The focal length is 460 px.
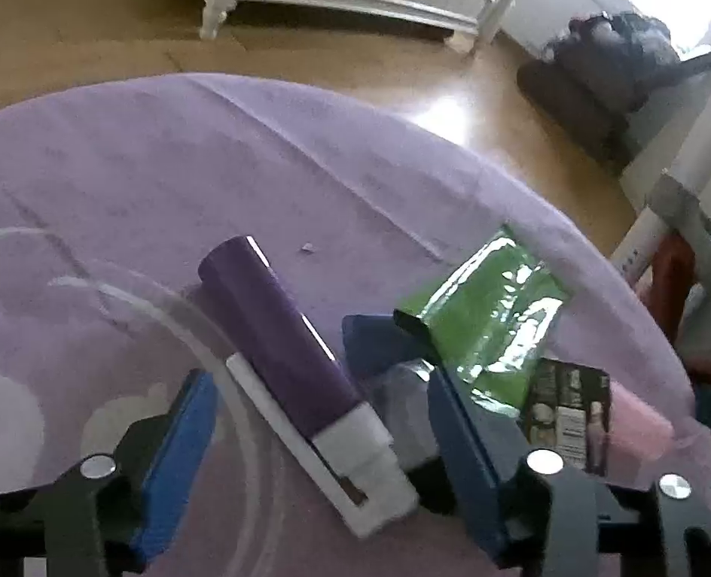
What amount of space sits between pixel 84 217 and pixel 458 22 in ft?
8.49

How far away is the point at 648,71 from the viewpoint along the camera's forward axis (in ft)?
6.93

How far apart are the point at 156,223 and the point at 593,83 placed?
112.26 inches

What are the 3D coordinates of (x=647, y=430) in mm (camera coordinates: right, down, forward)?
(163, 81, 212)

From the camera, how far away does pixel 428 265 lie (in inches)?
9.01

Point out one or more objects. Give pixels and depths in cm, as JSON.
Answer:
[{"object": "wooden floor", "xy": [33, 15], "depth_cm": 101.1}]

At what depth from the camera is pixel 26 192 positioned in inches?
5.50

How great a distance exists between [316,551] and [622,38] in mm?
2977

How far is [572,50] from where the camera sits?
2.32 m

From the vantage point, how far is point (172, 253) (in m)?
0.16

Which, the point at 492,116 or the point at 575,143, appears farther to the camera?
the point at 575,143

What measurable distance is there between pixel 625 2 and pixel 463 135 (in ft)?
7.39

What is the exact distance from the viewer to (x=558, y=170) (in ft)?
6.71

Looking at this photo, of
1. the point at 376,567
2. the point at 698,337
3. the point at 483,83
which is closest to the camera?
the point at 376,567

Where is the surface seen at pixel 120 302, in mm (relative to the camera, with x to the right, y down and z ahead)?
(-78, 5, 141)

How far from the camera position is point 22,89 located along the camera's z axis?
0.85m

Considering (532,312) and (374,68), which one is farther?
(374,68)

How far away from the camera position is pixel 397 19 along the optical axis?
7.382 feet
